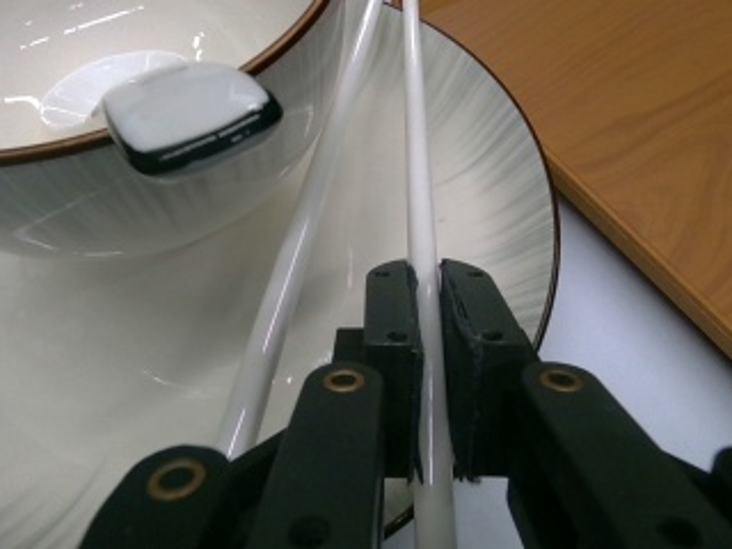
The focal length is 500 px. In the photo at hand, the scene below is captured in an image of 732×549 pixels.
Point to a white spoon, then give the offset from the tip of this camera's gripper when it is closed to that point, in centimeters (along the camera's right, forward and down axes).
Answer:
[191,113], offset (-3.1, -5.8, -2.4)

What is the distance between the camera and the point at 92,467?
11.3cm

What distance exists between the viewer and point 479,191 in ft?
0.460

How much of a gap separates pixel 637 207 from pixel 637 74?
2.47 inches

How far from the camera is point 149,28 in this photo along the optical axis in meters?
0.146

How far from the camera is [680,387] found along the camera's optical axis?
127 mm

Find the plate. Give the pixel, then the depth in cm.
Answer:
(117,344), 12.8 cm

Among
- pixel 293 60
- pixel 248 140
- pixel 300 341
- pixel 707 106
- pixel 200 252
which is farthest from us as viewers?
pixel 707 106

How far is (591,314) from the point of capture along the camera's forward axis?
0.137 m

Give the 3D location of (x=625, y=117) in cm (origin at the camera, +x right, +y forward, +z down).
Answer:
(9.0, 17.0, -5.4)

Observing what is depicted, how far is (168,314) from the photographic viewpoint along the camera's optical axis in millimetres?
132

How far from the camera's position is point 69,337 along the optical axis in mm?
129

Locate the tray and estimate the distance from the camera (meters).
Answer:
[710, 172], 0.158 meters

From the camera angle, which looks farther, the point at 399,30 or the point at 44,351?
the point at 399,30

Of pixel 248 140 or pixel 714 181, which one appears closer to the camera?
pixel 248 140

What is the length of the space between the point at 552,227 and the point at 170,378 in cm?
10.0

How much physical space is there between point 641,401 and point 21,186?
140 mm

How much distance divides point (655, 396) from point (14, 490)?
0.153 metres

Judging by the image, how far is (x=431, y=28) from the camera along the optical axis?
0.150 m

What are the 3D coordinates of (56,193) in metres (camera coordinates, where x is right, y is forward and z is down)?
(-0.049, 0.078, -0.013)
